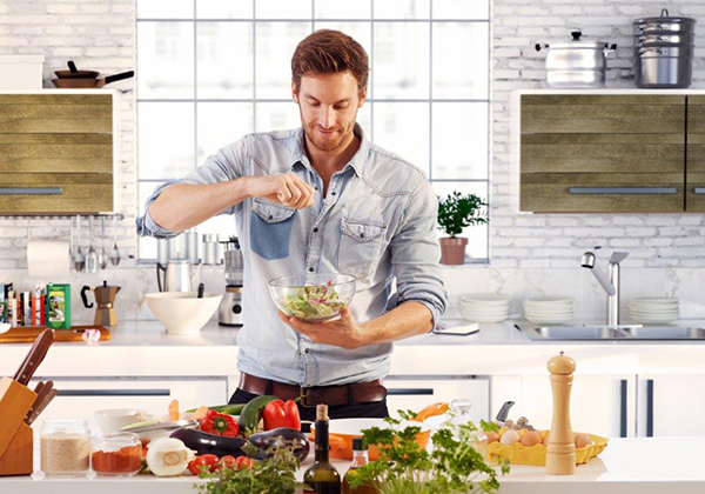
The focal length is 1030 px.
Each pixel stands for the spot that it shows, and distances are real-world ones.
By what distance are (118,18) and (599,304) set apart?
323 cm

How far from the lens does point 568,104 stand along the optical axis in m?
5.57

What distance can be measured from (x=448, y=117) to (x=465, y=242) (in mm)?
774

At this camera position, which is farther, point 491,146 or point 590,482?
point 491,146

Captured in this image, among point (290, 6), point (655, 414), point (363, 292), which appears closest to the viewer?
point (363, 292)

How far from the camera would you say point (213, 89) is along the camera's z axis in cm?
612

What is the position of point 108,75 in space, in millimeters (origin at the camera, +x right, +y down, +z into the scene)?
(-1390, -975, 5898)

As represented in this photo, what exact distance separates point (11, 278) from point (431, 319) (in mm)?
3485

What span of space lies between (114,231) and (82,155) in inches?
24.3

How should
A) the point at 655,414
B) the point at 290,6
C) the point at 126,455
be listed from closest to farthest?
the point at 126,455, the point at 655,414, the point at 290,6

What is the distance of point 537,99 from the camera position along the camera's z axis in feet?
18.3

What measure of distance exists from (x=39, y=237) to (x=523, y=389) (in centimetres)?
288

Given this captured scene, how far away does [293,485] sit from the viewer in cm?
227

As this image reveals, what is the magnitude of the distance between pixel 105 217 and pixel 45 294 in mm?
577

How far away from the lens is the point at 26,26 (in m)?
5.87

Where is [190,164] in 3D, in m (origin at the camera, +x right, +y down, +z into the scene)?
(-0.96, -0.49, 6.13)

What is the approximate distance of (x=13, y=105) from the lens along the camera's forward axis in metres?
5.49

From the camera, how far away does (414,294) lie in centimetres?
324

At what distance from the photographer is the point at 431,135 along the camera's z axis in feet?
20.2

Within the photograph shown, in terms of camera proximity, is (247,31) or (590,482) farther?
(247,31)

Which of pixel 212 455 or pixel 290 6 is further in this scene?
pixel 290 6

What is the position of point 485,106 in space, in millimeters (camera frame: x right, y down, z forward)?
(792, -834, 6145)

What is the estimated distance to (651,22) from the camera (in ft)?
18.5
